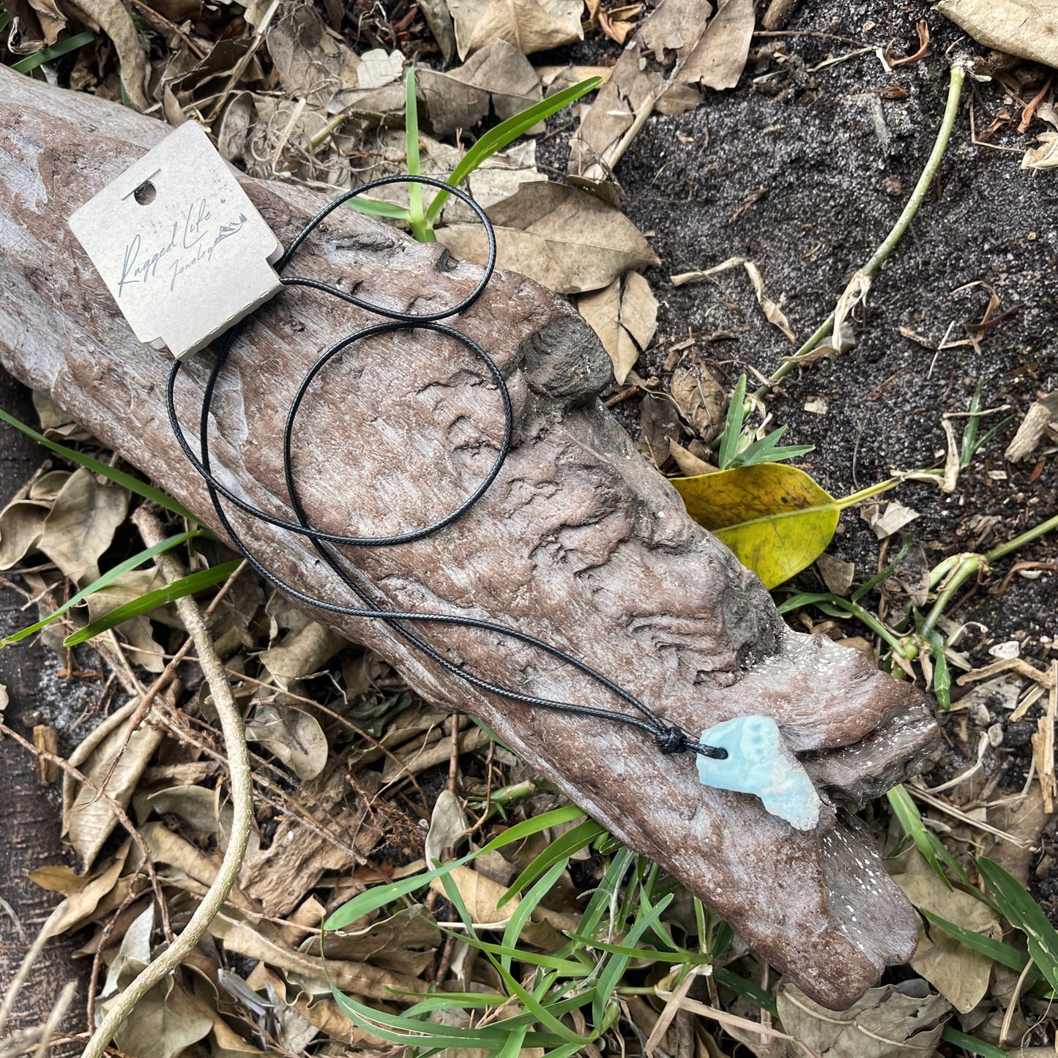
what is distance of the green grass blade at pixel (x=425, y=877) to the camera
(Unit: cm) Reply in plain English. Estimated at 39.5 cm.
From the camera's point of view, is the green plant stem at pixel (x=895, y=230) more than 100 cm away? Nope.
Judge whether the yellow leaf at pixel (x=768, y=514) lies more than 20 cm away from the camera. Yep.
